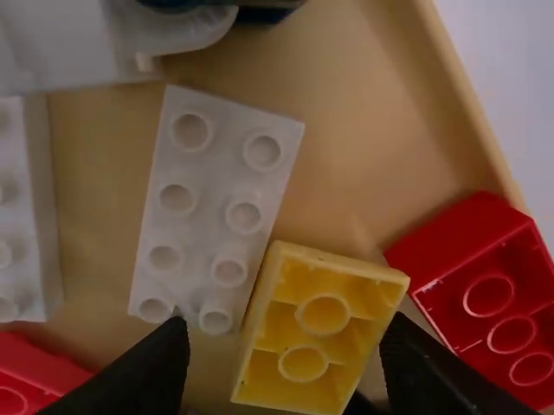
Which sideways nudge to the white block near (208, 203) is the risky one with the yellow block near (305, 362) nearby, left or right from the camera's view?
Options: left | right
right
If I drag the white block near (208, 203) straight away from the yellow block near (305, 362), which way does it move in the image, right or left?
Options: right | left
left
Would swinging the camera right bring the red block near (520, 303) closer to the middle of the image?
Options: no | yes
yes
